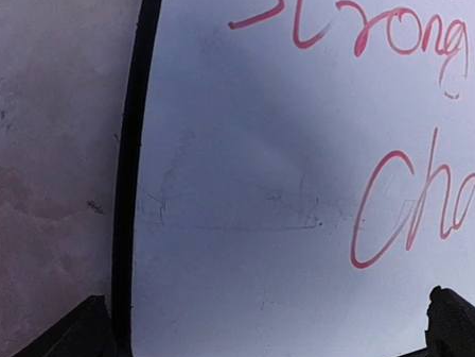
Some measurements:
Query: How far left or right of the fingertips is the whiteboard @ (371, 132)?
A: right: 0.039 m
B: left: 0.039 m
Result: A
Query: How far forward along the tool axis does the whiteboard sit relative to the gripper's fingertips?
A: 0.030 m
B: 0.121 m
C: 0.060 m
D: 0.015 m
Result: C
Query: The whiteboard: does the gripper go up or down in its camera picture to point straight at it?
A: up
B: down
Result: A
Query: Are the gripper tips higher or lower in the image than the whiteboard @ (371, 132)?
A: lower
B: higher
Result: A
